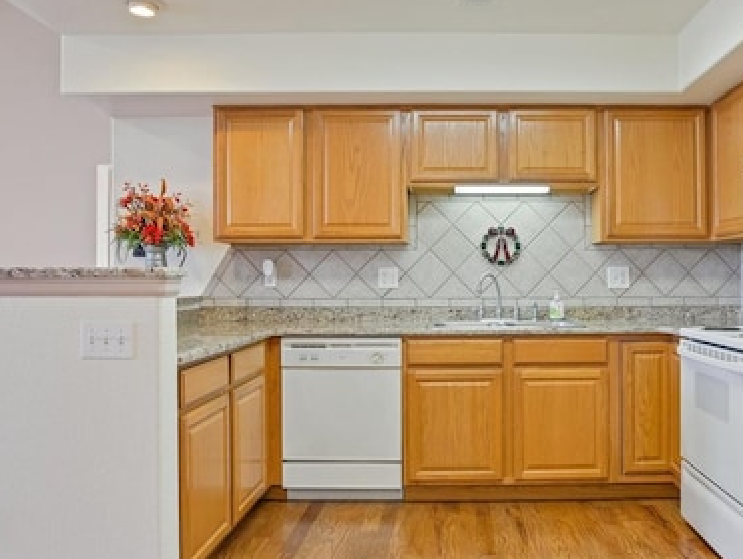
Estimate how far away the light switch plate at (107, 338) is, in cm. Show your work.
Edges: (79, 340), (135, 340)
Actual size ≈ 17.1 cm
Size in pixels = 135 - 79 = 56 px
Focal length ≈ 660 px
Distance = focal length × actual size / size in pixels = 660 × 17.1 / 56 = 201.5 cm
